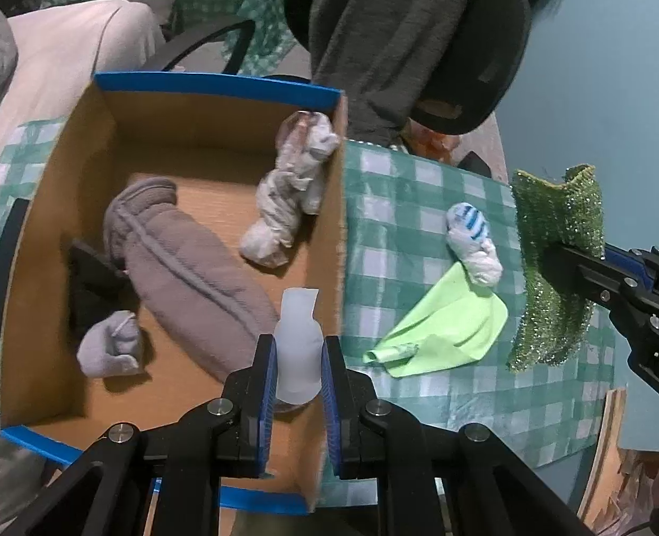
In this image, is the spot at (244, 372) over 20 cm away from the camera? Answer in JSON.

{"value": false}

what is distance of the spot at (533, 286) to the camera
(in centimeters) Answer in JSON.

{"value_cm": 13}

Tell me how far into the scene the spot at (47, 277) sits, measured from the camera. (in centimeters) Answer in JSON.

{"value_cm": 19}

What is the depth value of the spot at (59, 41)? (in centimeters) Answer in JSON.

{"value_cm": 55}

